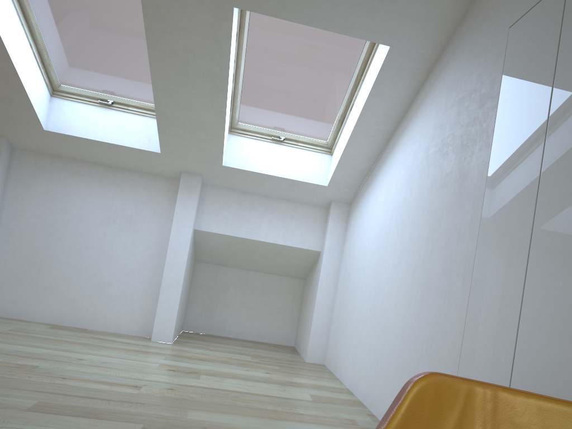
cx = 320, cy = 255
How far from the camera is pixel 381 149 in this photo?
437 centimetres

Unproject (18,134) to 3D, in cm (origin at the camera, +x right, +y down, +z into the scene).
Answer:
(-284, -114, 466)

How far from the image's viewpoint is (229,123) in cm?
471

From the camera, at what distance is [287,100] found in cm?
448

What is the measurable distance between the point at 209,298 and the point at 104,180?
182cm

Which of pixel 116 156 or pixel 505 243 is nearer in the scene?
pixel 505 243

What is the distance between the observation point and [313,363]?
515cm

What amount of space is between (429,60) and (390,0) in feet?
1.82

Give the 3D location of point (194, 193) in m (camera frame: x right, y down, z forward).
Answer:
(-1.27, -0.63, 5.00)

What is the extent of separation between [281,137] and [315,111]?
0.50 m

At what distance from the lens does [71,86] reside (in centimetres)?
456

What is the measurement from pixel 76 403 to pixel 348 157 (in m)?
2.97

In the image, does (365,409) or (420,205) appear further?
(365,409)

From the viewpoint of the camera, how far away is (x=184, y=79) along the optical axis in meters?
3.80

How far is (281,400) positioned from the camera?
3.40m

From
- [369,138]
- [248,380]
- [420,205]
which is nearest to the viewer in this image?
[420,205]

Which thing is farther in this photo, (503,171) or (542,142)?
(503,171)

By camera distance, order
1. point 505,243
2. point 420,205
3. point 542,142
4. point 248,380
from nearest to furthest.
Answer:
point 542,142 → point 505,243 → point 420,205 → point 248,380

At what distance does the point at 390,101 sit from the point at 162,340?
3.12 metres

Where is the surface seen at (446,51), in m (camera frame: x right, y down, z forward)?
(0.83, -1.36, 3.29)

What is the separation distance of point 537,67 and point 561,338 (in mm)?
1195

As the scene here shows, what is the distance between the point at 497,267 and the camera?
219 centimetres

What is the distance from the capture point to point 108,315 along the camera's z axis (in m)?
4.99
